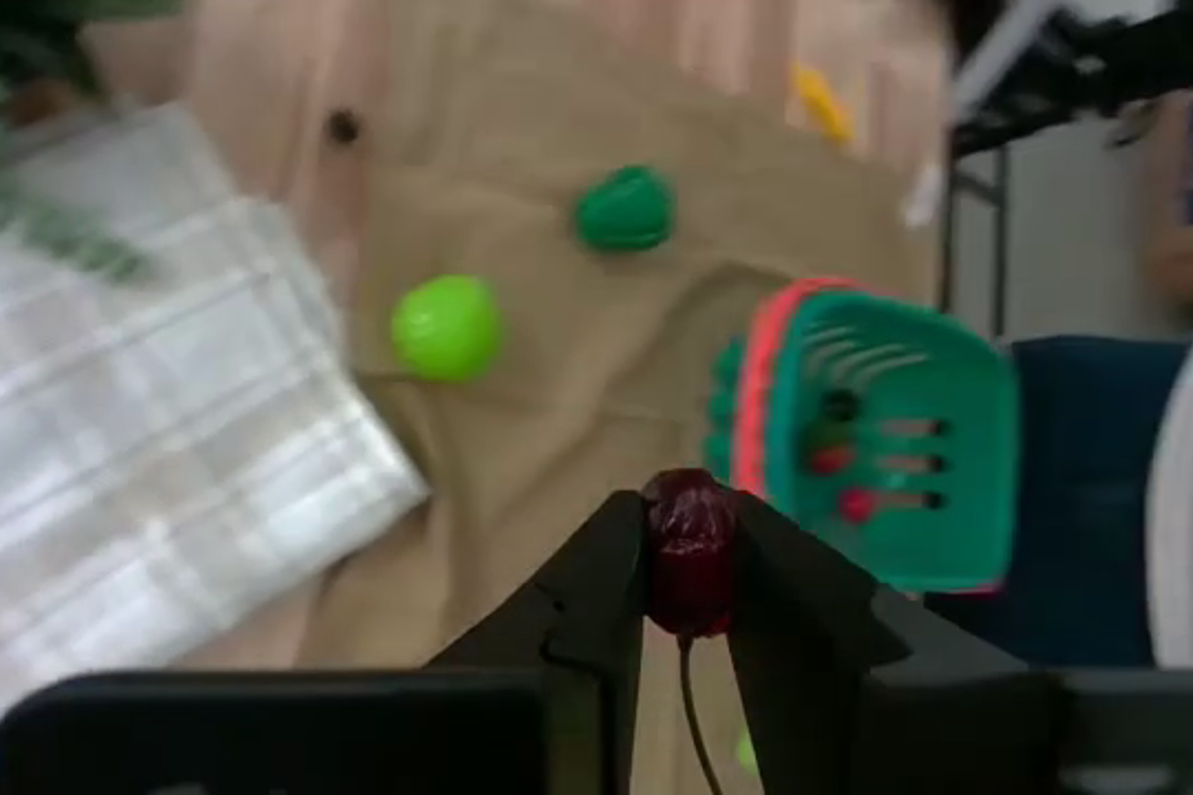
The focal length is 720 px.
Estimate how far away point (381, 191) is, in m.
0.350
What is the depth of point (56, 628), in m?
0.259
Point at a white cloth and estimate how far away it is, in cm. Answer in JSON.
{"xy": [164, 464], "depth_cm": 27.9}
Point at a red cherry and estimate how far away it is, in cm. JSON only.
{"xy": [690, 539], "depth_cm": 9.3}
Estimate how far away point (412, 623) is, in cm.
34.0
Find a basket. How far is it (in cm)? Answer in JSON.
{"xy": [867, 429], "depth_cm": 53.5}
